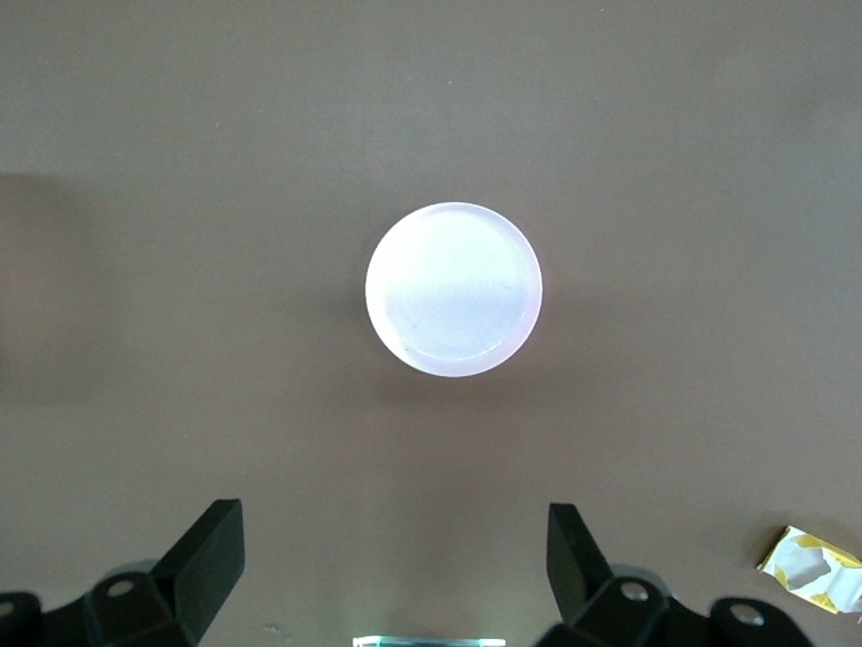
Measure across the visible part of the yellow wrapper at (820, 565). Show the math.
Physical size ≈ 7.2 cm
Edge pixels: (804, 599), (831, 544)
Size in the image = √((831 - 804)² + (599 - 544)²) = 61 px
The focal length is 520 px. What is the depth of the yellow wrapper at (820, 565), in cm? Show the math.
Depth = focal length × physical size / size in the image = 520 × 7.2 / 61 = 61.4 cm
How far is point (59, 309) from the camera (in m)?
0.58
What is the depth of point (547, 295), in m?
0.56
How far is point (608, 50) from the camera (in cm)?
50.8
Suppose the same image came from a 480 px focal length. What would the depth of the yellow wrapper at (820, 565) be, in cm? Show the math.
Depth = focal length × physical size / size in the image = 480 × 7.2 / 61 = 56.7 cm
